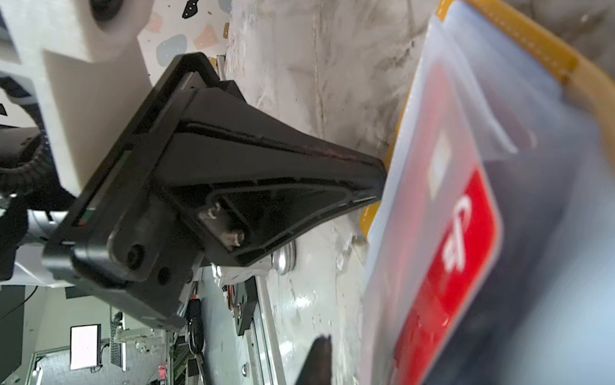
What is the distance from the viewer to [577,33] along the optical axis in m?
0.073

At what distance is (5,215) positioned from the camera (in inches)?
7.23

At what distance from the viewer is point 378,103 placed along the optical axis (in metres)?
0.156

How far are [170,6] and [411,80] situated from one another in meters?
0.542

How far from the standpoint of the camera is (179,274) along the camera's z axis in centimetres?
16.8

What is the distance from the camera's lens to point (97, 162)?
0.146 metres

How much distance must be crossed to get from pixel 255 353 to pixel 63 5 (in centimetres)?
33.8

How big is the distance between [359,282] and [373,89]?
0.083 metres

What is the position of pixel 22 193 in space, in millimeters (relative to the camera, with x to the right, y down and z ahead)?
(-114, -2, 172)

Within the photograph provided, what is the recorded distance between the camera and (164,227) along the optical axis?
14.6 centimetres

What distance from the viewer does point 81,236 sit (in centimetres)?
13.1

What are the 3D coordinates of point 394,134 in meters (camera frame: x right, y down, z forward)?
(0.035, -0.022, 0.145)

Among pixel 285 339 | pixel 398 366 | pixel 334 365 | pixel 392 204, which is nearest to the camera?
pixel 398 366

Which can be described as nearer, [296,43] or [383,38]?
[383,38]

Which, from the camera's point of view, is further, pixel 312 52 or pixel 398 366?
pixel 312 52

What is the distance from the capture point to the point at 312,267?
0.775 feet

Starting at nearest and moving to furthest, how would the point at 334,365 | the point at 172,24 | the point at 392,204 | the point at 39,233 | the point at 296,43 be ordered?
the point at 392,204 → the point at 39,233 → the point at 334,365 → the point at 296,43 → the point at 172,24

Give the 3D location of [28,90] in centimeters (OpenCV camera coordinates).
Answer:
(-9.2, -3.3, 13.7)

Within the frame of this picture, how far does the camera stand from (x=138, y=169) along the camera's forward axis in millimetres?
141

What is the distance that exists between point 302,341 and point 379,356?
16.1 cm

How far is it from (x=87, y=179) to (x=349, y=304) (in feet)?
0.397

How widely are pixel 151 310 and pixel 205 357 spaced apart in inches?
25.24

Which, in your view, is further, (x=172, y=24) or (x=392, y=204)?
(x=172, y=24)
